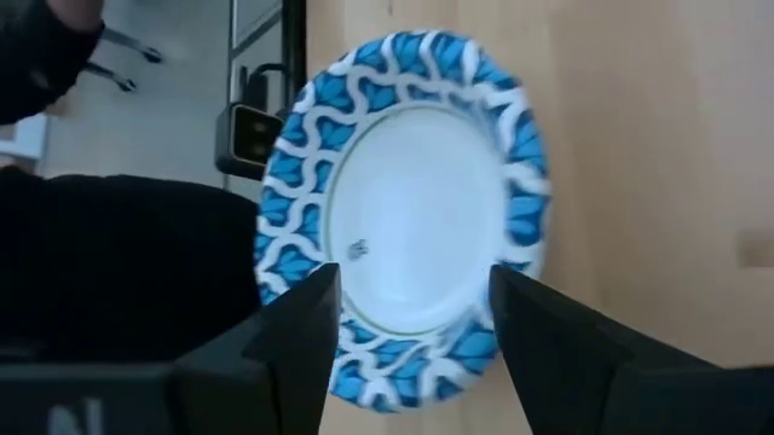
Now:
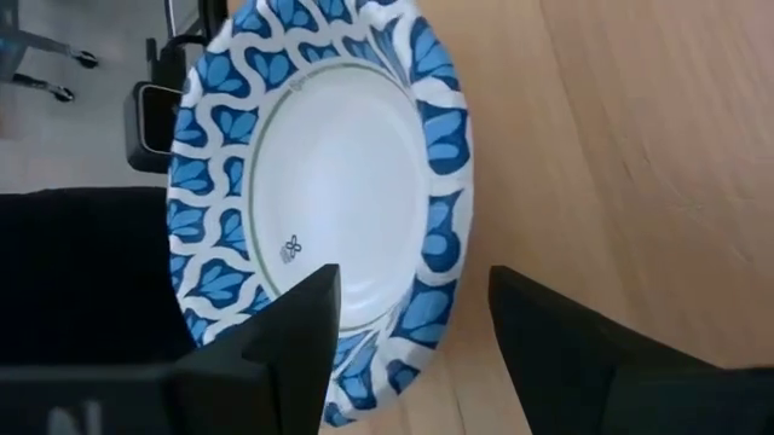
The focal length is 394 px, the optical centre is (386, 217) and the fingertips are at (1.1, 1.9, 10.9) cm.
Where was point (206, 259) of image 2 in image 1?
[285, 242]
